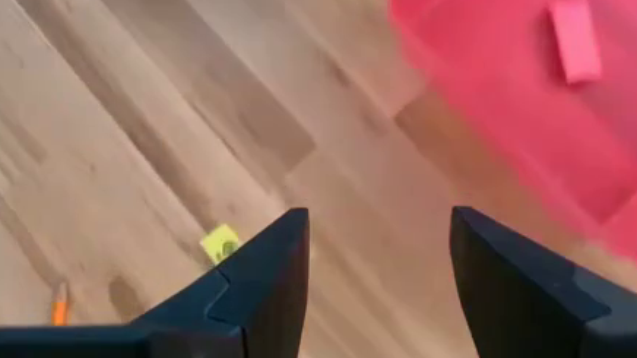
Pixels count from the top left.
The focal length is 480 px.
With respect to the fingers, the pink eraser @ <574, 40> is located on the right.
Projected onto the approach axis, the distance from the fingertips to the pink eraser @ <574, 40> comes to 7.7 inches.
